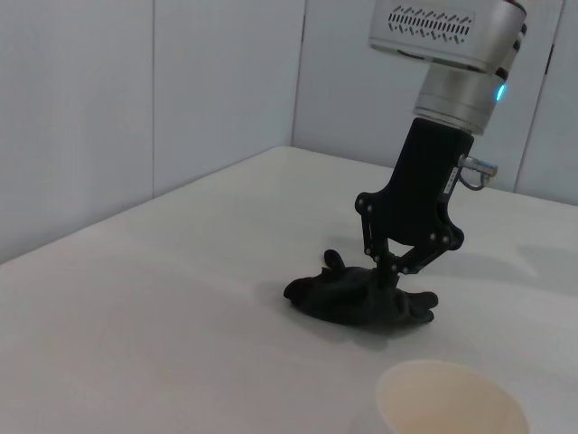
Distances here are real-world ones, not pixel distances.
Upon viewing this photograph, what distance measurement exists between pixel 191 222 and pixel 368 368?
298mm

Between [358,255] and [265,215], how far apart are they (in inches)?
5.47

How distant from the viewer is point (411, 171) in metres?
0.419

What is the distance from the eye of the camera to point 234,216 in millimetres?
668

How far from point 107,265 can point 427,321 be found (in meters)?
0.300

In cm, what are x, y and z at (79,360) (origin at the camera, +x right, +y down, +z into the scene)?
(-14.4, 10.0, 39.5)

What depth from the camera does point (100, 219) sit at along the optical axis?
24.52 inches

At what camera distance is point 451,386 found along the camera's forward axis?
0.298 metres

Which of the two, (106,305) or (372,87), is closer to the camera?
(106,305)

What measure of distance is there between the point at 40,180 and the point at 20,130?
0.177 ft

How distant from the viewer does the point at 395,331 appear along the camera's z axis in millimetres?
469

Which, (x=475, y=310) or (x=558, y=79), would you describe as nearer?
(x=475, y=310)

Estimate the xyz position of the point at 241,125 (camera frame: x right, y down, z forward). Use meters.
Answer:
(-0.064, -0.146, 0.853)

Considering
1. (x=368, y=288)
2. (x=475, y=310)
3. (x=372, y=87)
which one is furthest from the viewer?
(x=372, y=87)

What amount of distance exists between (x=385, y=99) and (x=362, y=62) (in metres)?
0.073

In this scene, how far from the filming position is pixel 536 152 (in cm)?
85.1

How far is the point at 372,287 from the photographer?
45.4 cm

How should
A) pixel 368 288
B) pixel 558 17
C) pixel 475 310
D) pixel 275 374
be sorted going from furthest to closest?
pixel 558 17 > pixel 475 310 > pixel 368 288 > pixel 275 374

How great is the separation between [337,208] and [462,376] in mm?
448

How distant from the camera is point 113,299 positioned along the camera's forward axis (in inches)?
18.58

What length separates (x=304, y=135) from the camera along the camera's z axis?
101.5cm

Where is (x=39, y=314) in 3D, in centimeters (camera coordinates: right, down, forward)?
(-19.4, 7.5, 44.1)
